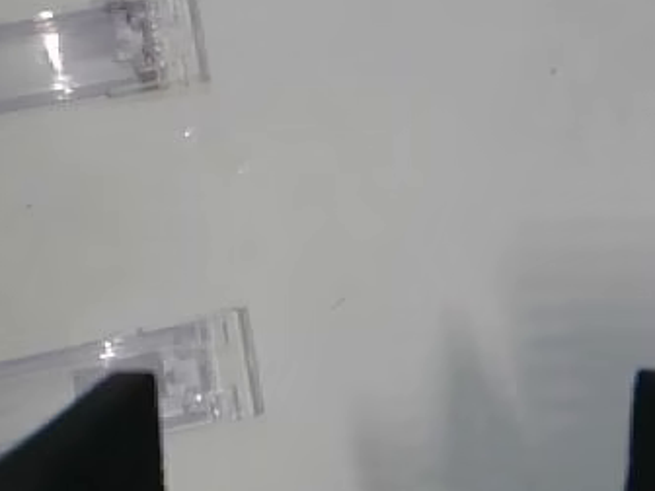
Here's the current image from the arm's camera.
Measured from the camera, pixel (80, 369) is 0.343 m away.
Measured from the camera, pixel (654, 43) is 0.356 m away.
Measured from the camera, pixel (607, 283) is 0.340 m away.
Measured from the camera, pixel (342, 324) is 0.342 m away.
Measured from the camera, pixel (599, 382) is 0.333 m away.
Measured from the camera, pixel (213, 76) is 0.362 m away.
